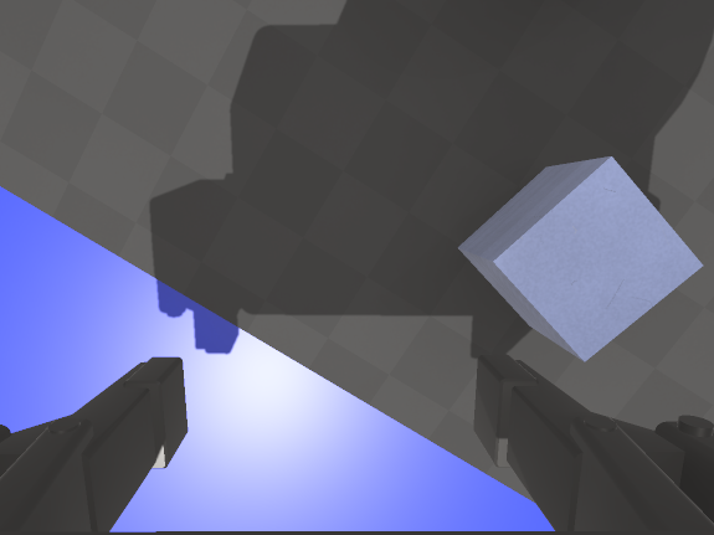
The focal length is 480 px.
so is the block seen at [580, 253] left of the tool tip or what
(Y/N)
N
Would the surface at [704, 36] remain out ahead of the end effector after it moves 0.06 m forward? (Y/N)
N
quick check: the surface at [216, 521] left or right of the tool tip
left
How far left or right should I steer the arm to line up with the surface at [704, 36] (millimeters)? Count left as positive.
-97
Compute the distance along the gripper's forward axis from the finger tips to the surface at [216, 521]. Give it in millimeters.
30
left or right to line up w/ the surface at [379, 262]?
right
